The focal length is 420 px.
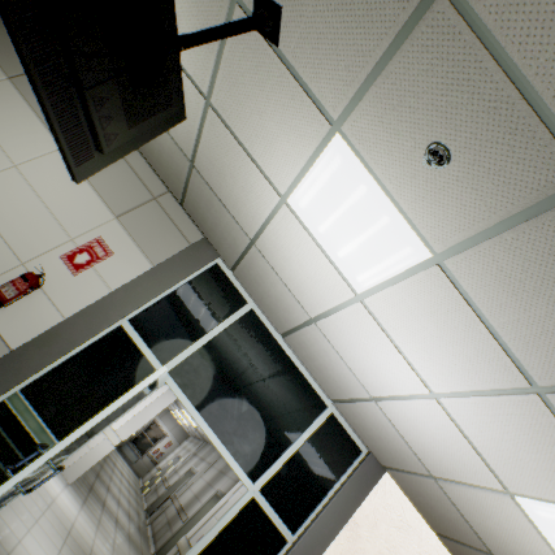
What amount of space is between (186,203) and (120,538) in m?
8.46

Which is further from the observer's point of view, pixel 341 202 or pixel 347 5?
pixel 341 202

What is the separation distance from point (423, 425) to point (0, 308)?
4.17 metres

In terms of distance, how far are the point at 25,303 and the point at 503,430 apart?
14.7ft

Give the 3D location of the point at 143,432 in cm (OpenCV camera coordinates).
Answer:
(-767, 907, 2648)

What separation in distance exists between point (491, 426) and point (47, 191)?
16.2 feet

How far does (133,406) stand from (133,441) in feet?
79.2

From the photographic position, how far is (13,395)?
170 inches

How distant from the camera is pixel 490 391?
2.73 meters

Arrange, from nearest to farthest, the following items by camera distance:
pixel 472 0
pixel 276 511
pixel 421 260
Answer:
pixel 472 0 < pixel 421 260 < pixel 276 511

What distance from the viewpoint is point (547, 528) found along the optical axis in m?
3.09

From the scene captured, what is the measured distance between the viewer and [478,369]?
2.67m

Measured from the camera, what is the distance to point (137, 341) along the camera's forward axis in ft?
15.5

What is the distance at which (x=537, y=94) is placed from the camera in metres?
1.49

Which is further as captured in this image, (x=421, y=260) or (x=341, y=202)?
(x=341, y=202)

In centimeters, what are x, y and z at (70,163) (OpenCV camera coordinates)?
(-112, -64, 245)

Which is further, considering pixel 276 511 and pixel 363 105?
pixel 276 511

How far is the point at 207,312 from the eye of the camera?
16.5 feet

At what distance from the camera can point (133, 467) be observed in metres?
25.7

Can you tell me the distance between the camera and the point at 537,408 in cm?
245

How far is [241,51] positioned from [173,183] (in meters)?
2.51

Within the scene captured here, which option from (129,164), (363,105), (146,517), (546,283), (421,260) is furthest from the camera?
(146,517)

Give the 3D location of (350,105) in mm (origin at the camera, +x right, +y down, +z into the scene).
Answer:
(420, -975, 2273)
